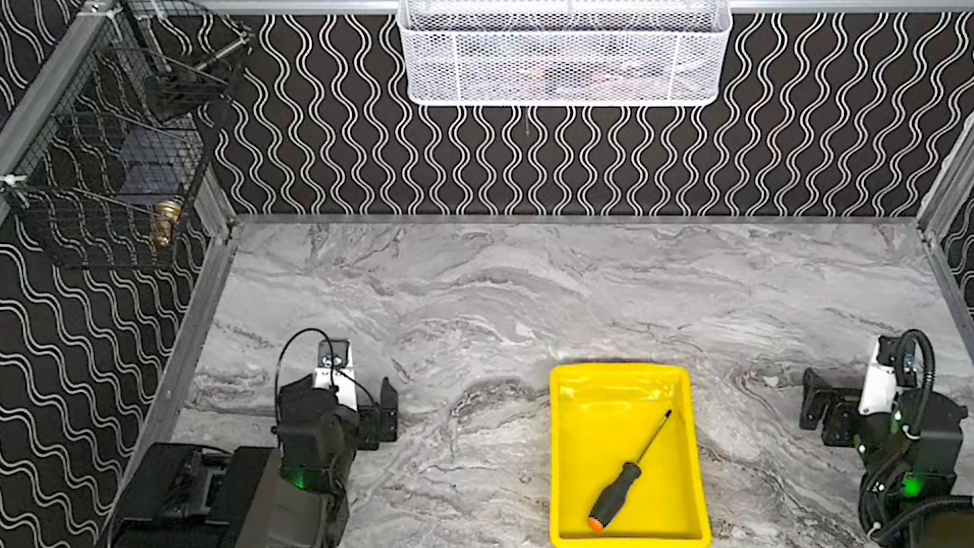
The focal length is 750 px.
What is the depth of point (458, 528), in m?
0.909
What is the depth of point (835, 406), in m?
0.836
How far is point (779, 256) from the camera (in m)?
1.185
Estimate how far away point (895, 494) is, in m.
0.736
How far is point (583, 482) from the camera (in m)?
0.935
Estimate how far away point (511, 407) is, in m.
1.012
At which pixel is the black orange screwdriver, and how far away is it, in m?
(609, 503), 0.897 m
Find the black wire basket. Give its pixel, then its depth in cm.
(112, 173), 95.3 cm
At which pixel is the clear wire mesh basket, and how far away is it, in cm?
(512, 33), 60.9 cm
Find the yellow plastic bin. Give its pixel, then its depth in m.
(626, 476), 0.931 m
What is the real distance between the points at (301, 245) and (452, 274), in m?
0.256
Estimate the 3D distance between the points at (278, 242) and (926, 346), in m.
0.943
